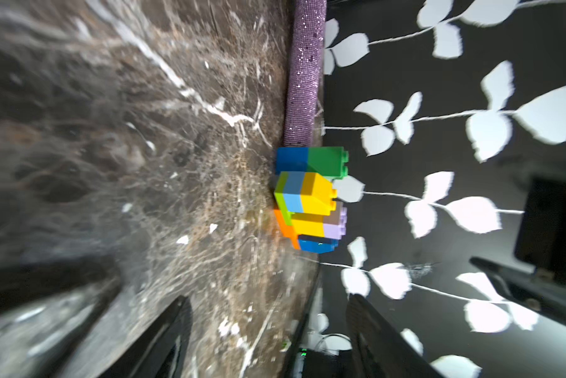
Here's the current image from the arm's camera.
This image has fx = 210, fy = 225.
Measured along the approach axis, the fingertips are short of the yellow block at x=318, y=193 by 13.5 centimeters.
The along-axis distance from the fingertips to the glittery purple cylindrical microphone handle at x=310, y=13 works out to 26.4 centimeters.
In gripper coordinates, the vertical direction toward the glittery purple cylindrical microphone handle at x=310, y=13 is up.
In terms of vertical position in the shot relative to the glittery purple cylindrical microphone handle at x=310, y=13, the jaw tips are further down.
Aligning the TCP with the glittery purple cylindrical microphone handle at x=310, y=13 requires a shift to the right.
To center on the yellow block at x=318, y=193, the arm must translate right.
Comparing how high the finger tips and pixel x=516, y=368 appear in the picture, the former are higher.
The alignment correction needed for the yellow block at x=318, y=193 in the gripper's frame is 5.6 centimeters right and 2.3 centimeters down.
